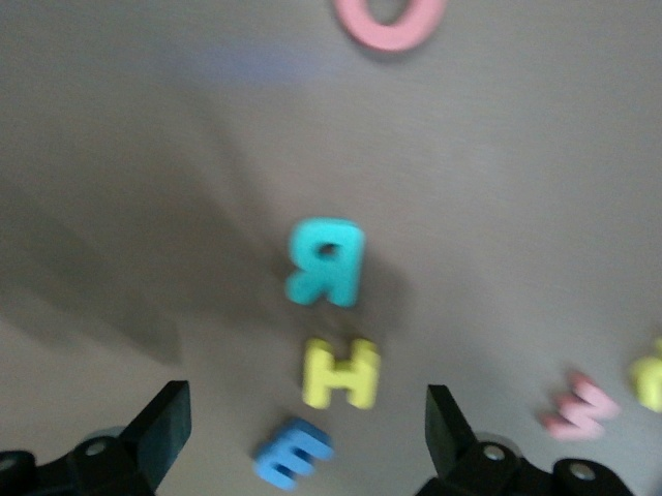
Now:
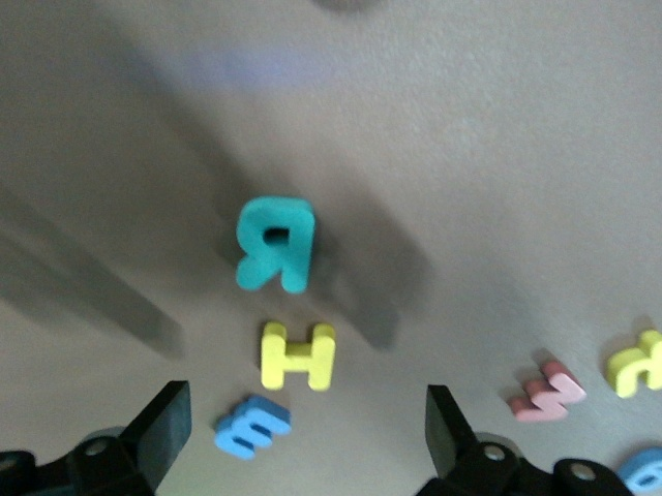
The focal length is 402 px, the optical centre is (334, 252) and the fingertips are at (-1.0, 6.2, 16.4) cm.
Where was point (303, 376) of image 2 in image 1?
[346, 393]
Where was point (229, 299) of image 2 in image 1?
[274, 317]
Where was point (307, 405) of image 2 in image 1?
[349, 428]
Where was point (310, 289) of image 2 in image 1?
[355, 306]
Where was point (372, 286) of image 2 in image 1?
[412, 302]
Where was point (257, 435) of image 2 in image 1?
[297, 461]
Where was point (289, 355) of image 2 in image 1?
[332, 371]
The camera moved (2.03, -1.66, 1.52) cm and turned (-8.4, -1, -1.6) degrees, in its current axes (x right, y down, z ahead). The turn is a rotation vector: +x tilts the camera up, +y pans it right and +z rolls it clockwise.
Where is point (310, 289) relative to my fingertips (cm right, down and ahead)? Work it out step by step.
Same point in image 1: (355, 306)
Lens distortion: small
Without the rotation = (355, 306) rotated by (8.4, 1, 1.6) degrees = (361, 247)
Shift in x = 361 − 310 = 51 px
Pixels from centre = 361 − 334 = 27 px
Depth = (focal length × move right − pixels from centre × move ahead) / shift = (402 × 2.03 − 27 × 1.52) / 51 = (816.06 − 41.04) / 51 = 775.02 / 51 = 15.2 cm
Right of the camera = (x − centre x) × depth / focal length = (310 − 334) × 15.2 / 402 = -0.9 cm
Down from the camera = (y − centre y) × depth / focal length = (289 − 252) × 15.2 / 402 = 1.4 cm
Offset = (right, down, depth) − fingertips = (-0.9, 1.4, 15.2) − (-1.0, 6.2, 16.4) = (0.1, -4.8, -1.2) cm
If I closed now, would that point be between the fingertips? no
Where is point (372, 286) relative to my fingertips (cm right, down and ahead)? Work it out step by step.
Same point in image 1: (412, 302)
Lens distortion: small
Without the rotation = (412, 302) rotated by (8.4, 1, 1.6) degrees = (418, 245)
Shift in x = 418 − 372 = 46 px
Pixels from centre = 418 − 334 = 84 px
Depth = (focal length × move right − pixels from centre × move ahead) / shift = (402 × 2.03 − 84 × 1.52) / 46 = (816.06 − 127.68) / 46 = 688.38 / 46 = 15.0 cm
Right of the camera = (x − centre x) × depth / focal length = (372 − 334) × 15.0 / 402 = 1.4 cm
Down from the camera = (y − centre y) × depth / focal length = (286 − 252) × 15.0 / 402 = 1.3 cm
Offset = (right, down, depth) − fingertips = (1.4, 1.3, 15.0) − (-1.0, 6.2, 16.4) = (2.4, -4.9, -1.4) cm
If I closed now, would that point be between the fingertips? no
